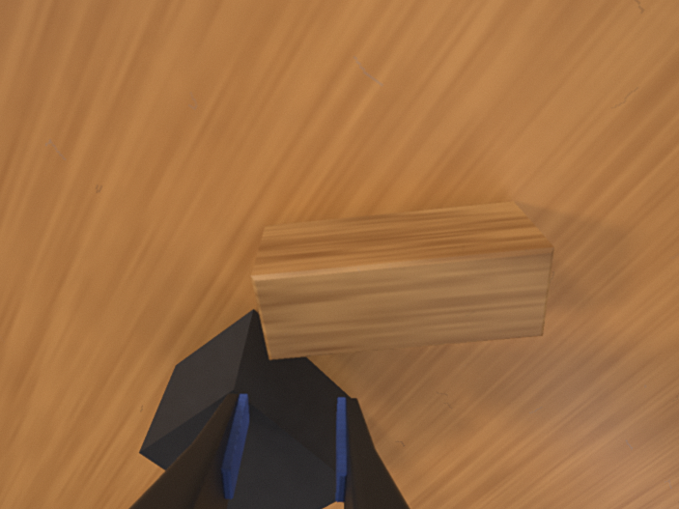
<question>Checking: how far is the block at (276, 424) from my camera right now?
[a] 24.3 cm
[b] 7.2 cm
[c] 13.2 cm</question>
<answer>c</answer>
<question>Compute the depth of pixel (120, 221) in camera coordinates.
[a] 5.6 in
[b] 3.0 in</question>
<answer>a</answer>
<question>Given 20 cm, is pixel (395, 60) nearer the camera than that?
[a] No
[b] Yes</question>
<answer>b</answer>
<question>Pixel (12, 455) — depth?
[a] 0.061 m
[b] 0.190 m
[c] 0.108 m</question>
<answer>b</answer>
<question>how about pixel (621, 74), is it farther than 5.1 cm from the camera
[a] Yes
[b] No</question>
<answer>a</answer>
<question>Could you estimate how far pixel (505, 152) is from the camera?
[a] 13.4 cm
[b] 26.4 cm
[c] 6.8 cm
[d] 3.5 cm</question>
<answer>a</answer>
